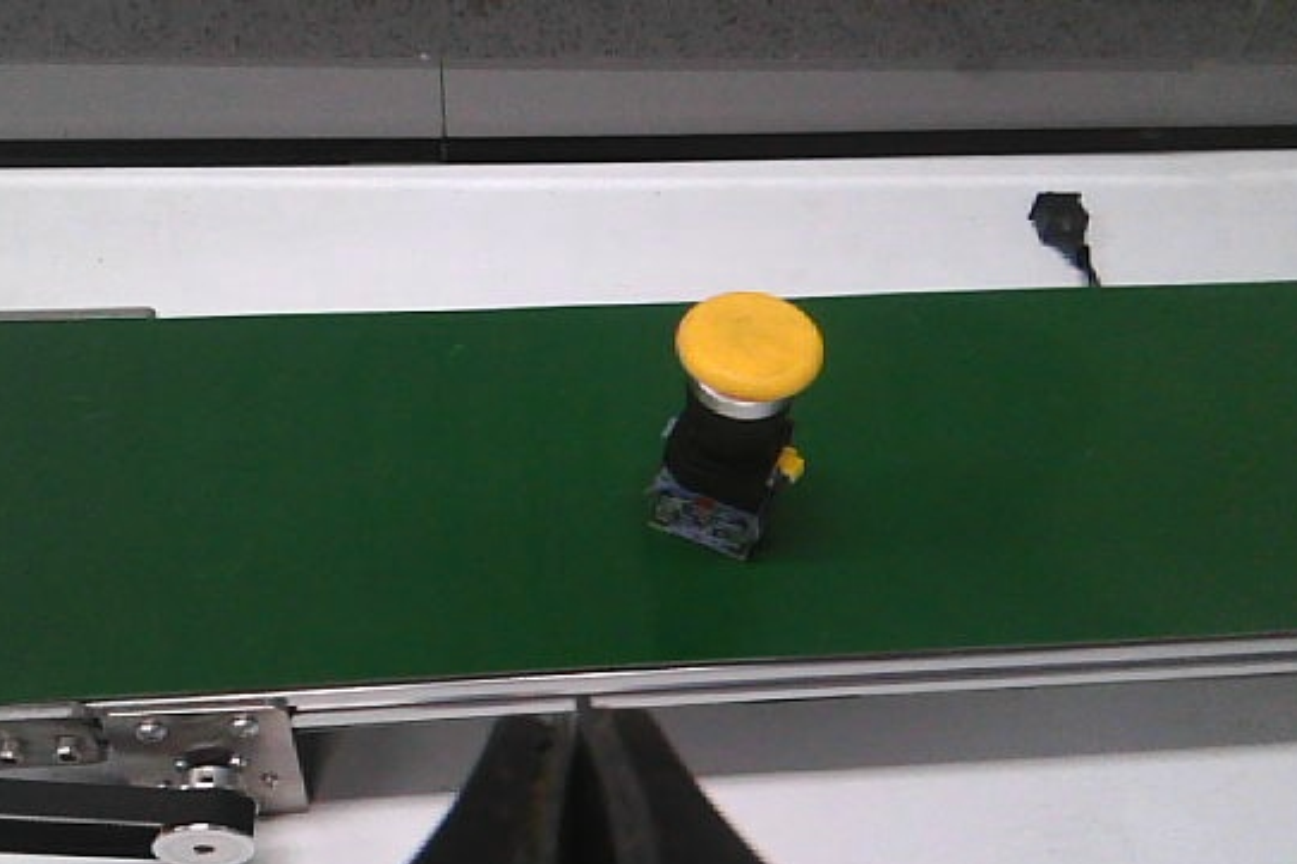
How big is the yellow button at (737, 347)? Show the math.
Actual span ≈ 3.7 cm
Opposite edges: (676, 347), (821, 347)
Span in pixels = 821 - 676 = 145 px
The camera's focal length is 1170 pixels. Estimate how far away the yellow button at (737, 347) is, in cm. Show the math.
Distance = focal length · actual span / span in pixels = 1170 · 3.7 / 145 = 29.9 cm
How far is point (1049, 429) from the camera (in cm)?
38.8
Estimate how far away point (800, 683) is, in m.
0.338
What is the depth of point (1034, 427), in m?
0.389
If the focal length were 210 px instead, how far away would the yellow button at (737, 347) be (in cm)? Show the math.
Distance = focal length · actual span / span in pixels = 210 · 3.7 / 145 = 5.4 cm
